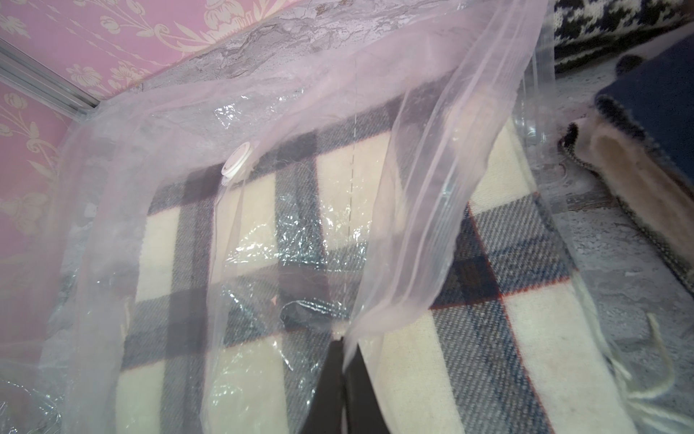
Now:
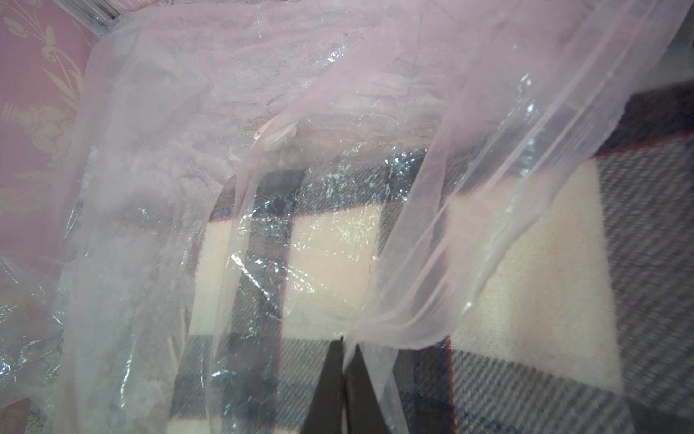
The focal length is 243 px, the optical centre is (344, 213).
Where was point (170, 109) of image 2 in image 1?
[141, 180]
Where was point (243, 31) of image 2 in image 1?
[203, 105]
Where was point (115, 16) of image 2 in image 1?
[95, 105]
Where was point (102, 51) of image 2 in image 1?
[82, 136]
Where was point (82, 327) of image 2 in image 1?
[60, 403]
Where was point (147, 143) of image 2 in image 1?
[121, 214]
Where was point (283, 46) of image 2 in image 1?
[236, 114]
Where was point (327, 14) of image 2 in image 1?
[271, 83]
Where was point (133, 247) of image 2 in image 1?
[108, 314]
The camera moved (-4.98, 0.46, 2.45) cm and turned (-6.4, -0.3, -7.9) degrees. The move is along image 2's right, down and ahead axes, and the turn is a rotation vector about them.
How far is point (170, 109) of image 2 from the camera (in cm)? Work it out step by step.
Match in image 1: (141, 180)
Lens distortion: small
Without the rotation = (141, 180) rotated by (6.4, 0.3, 7.9) degrees = (146, 124)
Disparity in x = 146 − 170 = -24 px
Pixels from centre = 146 − 344 = -198 px
Depth = (focal length × move right − pixels from centre × move ahead) / disparity = (243 × (-4.98) − (-198) × 2.45) / (-24) = (-1210.14 − (-485.1)) / (-24) = -725.04 / (-24) = 30.2 cm
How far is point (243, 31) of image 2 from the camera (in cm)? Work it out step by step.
Match in image 1: (203, 105)
Lens distortion: small, but non-square pixels can throw off triangulation
Estimated depth ≈ 30.1 cm
